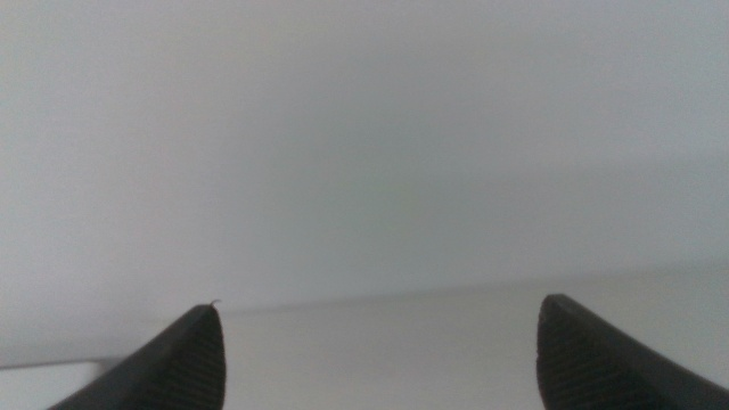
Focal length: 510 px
Of the spot at pixel x=423, y=54 and the spot at pixel x=621, y=213, the one in front from the camera's view is the spot at pixel x=423, y=54.
The camera depth at the spot at pixel x=393, y=115 is 23 inches.
Checking the spot at pixel x=212, y=95 against the spot at pixel x=595, y=352, the one with less depth is the spot at pixel x=595, y=352.
The Euclidean distance from the spot at pixel x=393, y=115 to the spot at pixel x=423, y=54 measures 3 inches.
The actual distance between the spot at pixel x=347, y=31 and the spot at pixel x=212, y=95 is close to 6 inches.
